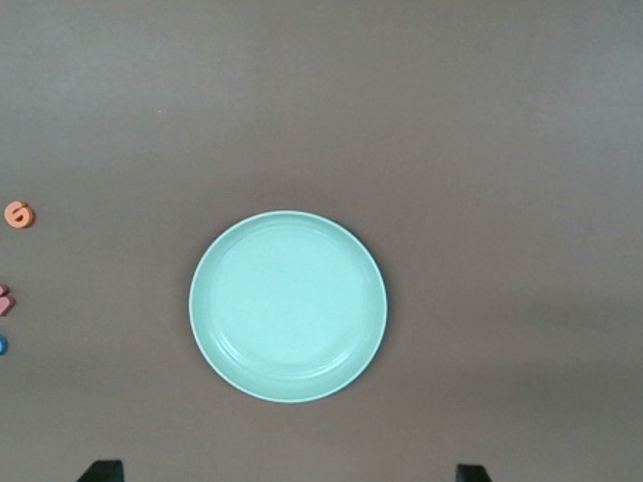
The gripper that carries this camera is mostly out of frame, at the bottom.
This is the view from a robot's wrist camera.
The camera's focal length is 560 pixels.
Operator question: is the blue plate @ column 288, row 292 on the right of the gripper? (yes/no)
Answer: no
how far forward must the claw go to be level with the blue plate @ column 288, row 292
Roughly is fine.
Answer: ~42 centimeters
